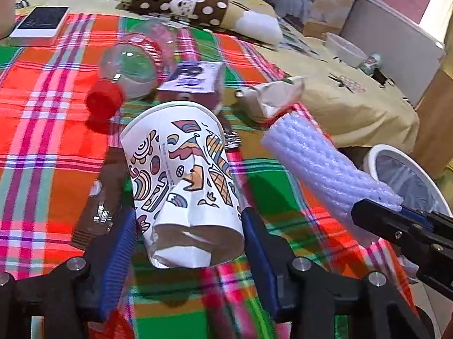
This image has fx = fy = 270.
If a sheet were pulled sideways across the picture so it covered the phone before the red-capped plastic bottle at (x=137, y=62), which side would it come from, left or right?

Left.

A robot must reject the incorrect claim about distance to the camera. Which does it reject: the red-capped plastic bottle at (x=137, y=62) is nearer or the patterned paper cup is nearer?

The red-capped plastic bottle is nearer.

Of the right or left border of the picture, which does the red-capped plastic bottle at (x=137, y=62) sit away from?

Right.

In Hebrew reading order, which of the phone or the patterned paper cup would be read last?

The phone.

